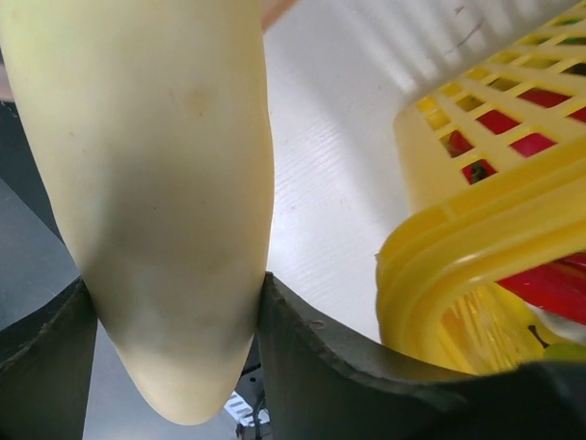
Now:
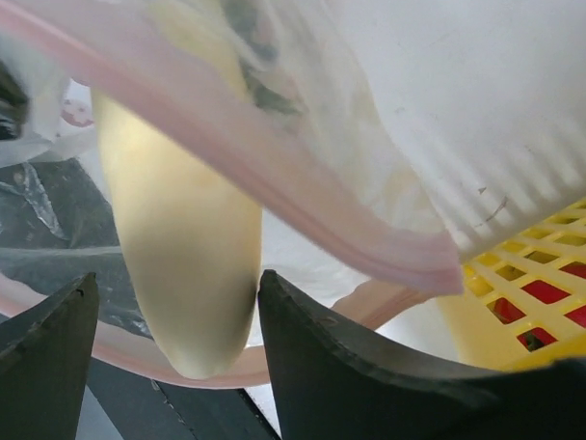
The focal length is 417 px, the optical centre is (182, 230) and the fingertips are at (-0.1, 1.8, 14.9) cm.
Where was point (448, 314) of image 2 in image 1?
[402, 144]
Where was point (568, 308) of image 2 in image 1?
[514, 137]
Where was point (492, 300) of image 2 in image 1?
[446, 133]
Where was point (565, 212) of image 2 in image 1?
[540, 31]
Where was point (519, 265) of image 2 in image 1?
[479, 95]
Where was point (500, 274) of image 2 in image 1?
[459, 105]
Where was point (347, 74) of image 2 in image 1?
out of view
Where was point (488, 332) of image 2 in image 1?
[435, 167]
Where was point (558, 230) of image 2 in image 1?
[527, 52]
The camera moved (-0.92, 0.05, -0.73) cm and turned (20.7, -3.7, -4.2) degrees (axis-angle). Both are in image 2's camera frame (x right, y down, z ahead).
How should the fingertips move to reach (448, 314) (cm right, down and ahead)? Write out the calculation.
Same point in image 1: (402, 144)
Lens distortion: small
Corrected for the turn = (402, 144) rotated by (-20.7, 3.7, 4.2) degrees = (438, 314)
Parallax in x = 438 - 448 = -10 px
Pixels from centre = 438 - 182 = 256 px
Depth = (focal length · move right - pixels from centre · move ahead) / parallax = (417 · (-0.92) - 256 · (-0.73)) / (-10) = (-383.64 - (-186.88)) / (-10) = -196.76 / (-10) = 19.7 cm
Right of the camera = (x - centre x) · depth / focal length = (448 - 182) · 19.7 / 417 = 12.6 cm
Down from the camera = (y - centre y) · depth / focal length = (314 - 230) · 19.7 / 417 = 4.0 cm
Offset = (right, down, depth) - fingertips = (12.6, 4.0, 19.7) - (-0.1, 1.8, 14.9) = (12.7, 2.2, 4.8) cm
Between the fingers? no
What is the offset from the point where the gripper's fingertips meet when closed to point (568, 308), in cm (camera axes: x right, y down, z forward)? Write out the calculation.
Same point in image 1: (514, 137)
Lens distortion: small
Corrected for the turn = (514, 137) rotated by (-20.7, 3.7, 4.2) degrees = (560, 316)
Parallax in x = 560 - 568 = -8 px, too small to triangulate
Depth by eye ≈ 13.6 cm
Right of the camera = (x - centre x) · depth / focal length = (568 - 182) · 13.6 / 417 = 12.6 cm
Down from the camera = (y - centre y) · depth / focal length = (308 - 230) · 13.6 / 417 = 2.5 cm
Offset = (right, down, depth) - fingertips = (12.6, 2.5, 13.6) - (-0.1, 1.8, 14.9) = (12.7, 0.7, -1.3) cm
Between the fingers? no
